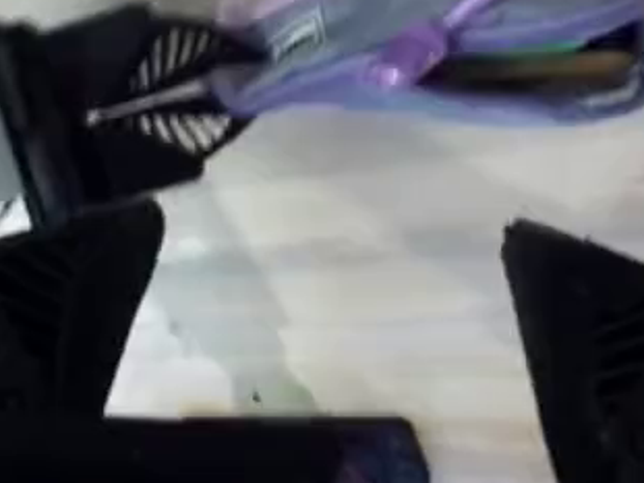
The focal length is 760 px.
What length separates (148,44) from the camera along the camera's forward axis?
344 mm

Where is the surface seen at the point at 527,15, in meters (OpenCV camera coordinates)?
(0.078, -0.086, 0.282)

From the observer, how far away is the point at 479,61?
323 mm

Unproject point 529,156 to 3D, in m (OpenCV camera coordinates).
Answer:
(0.115, -0.047, 0.418)

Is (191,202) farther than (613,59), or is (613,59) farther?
(191,202)

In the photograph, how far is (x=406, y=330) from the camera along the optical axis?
0.52 metres

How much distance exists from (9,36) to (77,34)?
3.0cm

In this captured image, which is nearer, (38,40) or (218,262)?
(38,40)

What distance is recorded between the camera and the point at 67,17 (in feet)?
1.49

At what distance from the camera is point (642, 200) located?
41.4 centimetres

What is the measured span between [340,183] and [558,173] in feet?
0.42

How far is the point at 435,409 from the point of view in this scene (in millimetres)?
560

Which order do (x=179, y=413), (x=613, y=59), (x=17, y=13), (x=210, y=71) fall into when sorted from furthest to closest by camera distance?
(x=179, y=413), (x=17, y=13), (x=210, y=71), (x=613, y=59)

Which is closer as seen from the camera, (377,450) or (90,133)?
(90,133)

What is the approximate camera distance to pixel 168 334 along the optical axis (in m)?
0.60

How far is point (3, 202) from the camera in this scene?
0.32 metres

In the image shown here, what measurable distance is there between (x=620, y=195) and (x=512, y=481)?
10.36 inches

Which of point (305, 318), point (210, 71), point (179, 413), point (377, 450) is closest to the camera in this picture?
point (210, 71)

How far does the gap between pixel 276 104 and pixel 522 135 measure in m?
0.15

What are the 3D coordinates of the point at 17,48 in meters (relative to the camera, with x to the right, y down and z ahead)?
(-0.131, -0.083, 0.321)

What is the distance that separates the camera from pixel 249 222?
0.51 m

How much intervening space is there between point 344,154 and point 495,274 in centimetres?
12.0

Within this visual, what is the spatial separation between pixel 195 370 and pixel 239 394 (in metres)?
0.04
